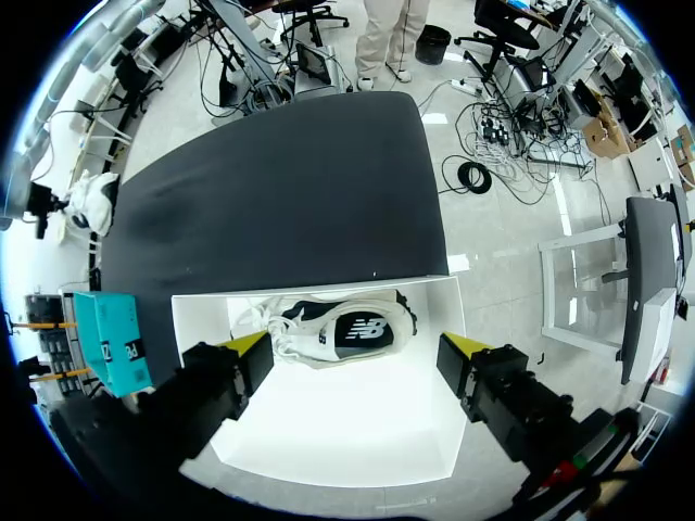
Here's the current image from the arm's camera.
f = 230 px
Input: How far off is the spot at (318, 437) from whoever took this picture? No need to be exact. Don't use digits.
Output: Thirty-three centimetres
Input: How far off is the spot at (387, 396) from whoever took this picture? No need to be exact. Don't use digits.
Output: Thirty-four centimetres
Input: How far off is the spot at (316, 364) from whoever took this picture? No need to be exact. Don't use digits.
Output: Twenty-six centimetres
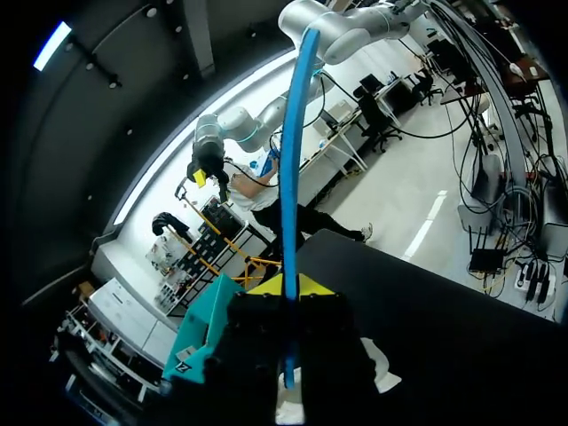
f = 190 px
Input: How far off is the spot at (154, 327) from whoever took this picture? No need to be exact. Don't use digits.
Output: Two hundred centimetres
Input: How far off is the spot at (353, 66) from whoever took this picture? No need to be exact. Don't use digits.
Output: Three hundred twenty-eight centimetres
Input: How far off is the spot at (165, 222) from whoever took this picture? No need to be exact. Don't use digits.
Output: Two hundred seventeen centimetres
